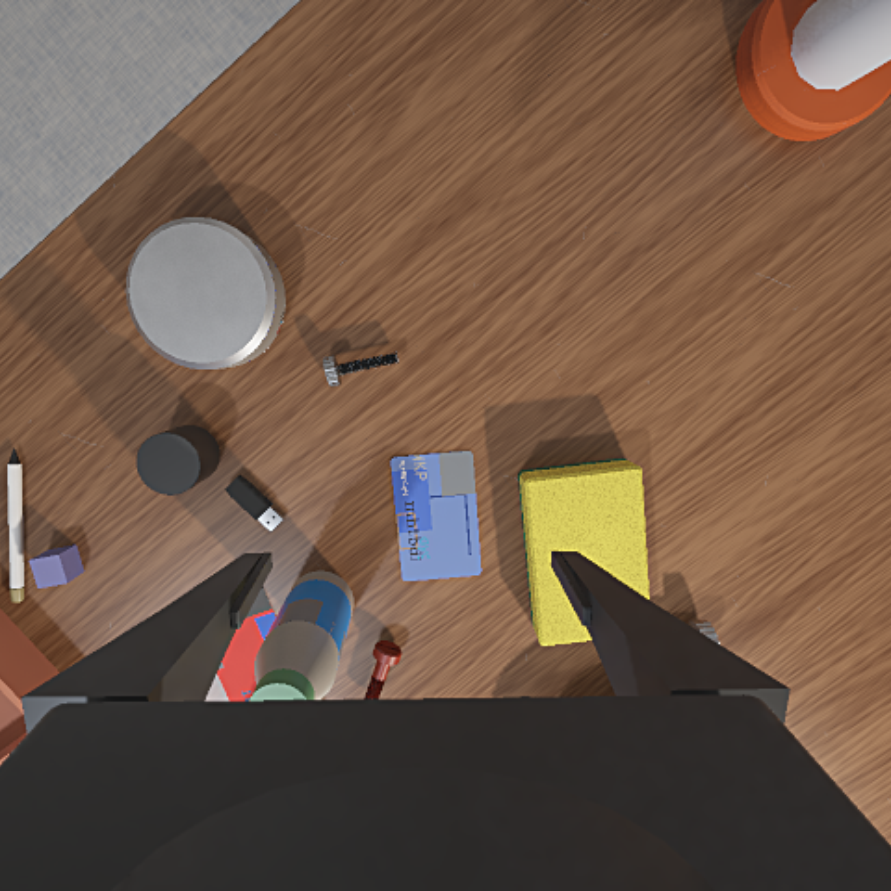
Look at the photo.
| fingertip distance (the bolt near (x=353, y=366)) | 21.6 cm |
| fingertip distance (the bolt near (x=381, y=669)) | 25.8 cm |
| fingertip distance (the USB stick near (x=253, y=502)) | 23.9 cm |
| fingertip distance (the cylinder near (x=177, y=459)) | 23.2 cm |
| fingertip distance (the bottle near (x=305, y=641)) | 17.0 cm |
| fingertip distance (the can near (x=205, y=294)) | 23.7 cm |
